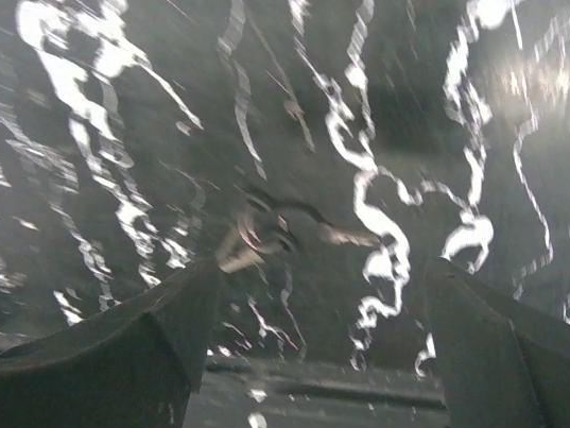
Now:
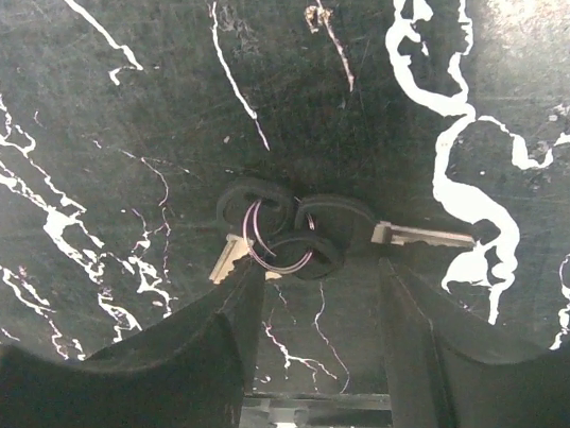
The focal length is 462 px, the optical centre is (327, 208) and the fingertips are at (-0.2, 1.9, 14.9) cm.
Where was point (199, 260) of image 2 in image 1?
[212, 246]
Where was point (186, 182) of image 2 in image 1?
[213, 192]
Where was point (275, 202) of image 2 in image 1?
[263, 208]
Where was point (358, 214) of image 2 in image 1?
[312, 220]
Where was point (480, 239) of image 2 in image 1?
[385, 245]
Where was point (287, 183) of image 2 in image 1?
[271, 197]
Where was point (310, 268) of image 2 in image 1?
[280, 254]
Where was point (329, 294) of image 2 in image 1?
[293, 277]
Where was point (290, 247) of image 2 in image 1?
[269, 239]
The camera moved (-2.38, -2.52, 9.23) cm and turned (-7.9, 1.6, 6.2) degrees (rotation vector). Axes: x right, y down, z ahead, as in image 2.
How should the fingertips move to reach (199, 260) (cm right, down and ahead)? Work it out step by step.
Match in image 1: (212, 246)
Lens distortion: small
Without the rotation = (212, 246) rotated by (7.9, -1.6, -6.2) degrees = (200, 195)
Shift in y = 195 - 260 = -65 px
Pixels from centre = 195 - 208 = -13 px
Depth = (focal length * move down - pixels from centre * move ahead) / shift = (462 * (-2.52) - (-13) * 9.23) / (-65) = (-1164.24 - (-119.99)) / (-65) = -1044.25 / (-65) = 16.1 cm
Right of the camera = (x - centre x) * depth / focal length = (199 - 327) * 16.1 / 462 = -4.5 cm
Down from the camera = (y - centre y) * depth / focal length = (260 - 208) * 16.1 / 462 = 1.8 cm
From the fingertips = (right, down, depth) - fingertips = (-4.5, 1.8, 16.1) - (-0.2, 1.9, 14.9) = (-4.3, -0.1, 1.2) cm
Would the fingertips close on that exact spot? maybe
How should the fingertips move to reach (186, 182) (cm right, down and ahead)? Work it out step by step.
Match in image 1: (213, 192)
Lens distortion: small
Without the rotation = (213, 192) rotated by (7.9, -1.6, -6.2) degrees = (193, 141)
Shift in y = 141 - 182 = -41 px
Pixels from centre = 141 - 208 = -67 px
Depth = (focal length * move down - pixels from centre * move ahead) / shift = (462 * (-2.52) - (-67) * 9.23) / (-41) = (-1164.24 - (-618.41)) / (-41) = -545.83 / (-41) = 13.3 cm
Right of the camera = (x - centre x) * depth / focal length = (186 - 327) * 13.3 / 462 = -4.1 cm
Down from the camera = (y - centre y) * depth / focal length = (182 - 208) * 13.3 / 462 = -0.7 cm
From the fingertips = (right, down, depth) - fingertips = (-4.1, -0.7, 13.3) - (-0.2, 1.9, 14.9) = (-3.9, -2.6, -1.6) cm
Would the fingertips close on that exact spot? no
